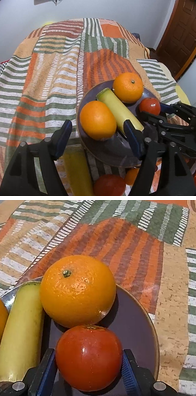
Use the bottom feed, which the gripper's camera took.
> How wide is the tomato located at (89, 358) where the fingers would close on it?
Just about 0.042 m.
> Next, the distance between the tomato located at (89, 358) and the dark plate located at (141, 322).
I get 0.064 m.
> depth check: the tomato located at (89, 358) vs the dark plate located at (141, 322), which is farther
The dark plate, by depth.
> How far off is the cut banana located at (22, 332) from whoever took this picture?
It's about 0.130 m away.
